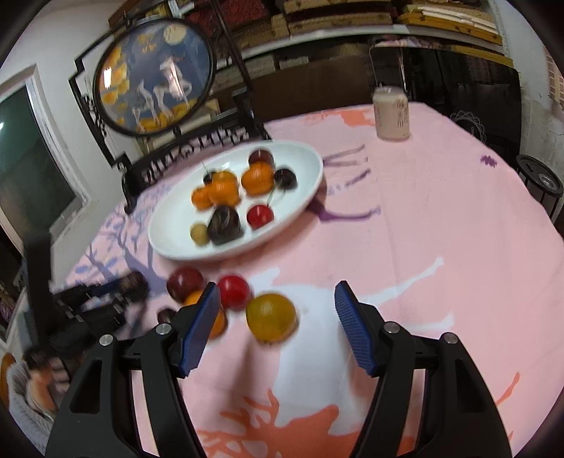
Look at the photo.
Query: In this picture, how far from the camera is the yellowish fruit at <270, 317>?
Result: approximately 13.8 cm
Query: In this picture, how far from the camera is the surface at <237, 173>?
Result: approximately 36.0 cm
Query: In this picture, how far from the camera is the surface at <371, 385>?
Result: approximately 10.3 cm
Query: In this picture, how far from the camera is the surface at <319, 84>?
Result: approximately 90.9 cm
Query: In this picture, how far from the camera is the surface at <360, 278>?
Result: approximately 16.6 cm
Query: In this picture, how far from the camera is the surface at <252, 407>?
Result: approximately 11.4 cm
